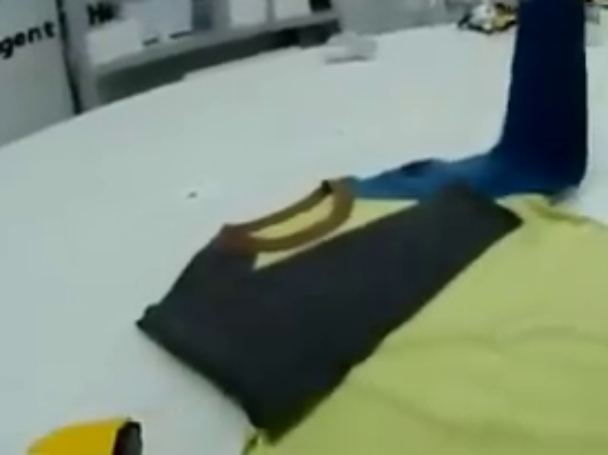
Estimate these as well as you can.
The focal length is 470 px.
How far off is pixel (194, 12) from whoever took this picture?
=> 2.406 m
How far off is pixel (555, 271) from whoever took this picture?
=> 0.331 m
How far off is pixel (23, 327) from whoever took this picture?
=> 0.355 m
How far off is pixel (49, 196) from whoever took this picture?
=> 0.587 m
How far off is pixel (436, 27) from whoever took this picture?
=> 1.442 m
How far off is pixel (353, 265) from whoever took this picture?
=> 0.368 m
